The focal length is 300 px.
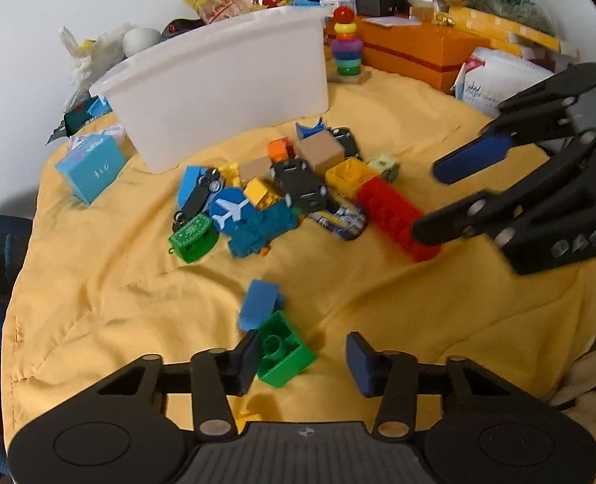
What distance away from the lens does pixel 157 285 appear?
0.727ft

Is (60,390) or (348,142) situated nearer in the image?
(60,390)

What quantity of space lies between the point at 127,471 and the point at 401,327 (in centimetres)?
16.4

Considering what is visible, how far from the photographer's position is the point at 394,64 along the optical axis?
0.427 metres

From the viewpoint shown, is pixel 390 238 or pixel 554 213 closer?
pixel 554 213

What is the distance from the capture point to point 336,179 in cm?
23.9

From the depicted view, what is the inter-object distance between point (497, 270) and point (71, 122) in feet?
2.564

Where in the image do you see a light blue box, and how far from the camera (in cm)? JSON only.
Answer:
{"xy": [92, 169], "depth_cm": 33.1}

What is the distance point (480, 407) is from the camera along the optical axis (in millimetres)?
56

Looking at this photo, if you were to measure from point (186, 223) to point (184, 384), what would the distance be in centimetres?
17.3

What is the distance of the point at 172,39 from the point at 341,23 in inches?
9.97

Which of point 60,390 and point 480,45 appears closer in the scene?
point 60,390

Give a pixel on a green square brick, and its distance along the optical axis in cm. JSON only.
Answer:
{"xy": [285, 355], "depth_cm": 15.2}

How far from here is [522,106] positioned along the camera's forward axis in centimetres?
12.7

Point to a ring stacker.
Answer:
(346, 48)

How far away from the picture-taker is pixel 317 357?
16.9 centimetres

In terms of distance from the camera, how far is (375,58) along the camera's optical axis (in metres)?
0.458

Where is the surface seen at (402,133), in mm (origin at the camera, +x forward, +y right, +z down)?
(300, 112, -119)

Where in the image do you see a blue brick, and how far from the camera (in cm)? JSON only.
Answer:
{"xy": [260, 305], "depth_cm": 18.6}

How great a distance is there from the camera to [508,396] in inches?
2.28

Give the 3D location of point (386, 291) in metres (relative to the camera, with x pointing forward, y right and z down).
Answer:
(0.189, 0.058, 0.032)
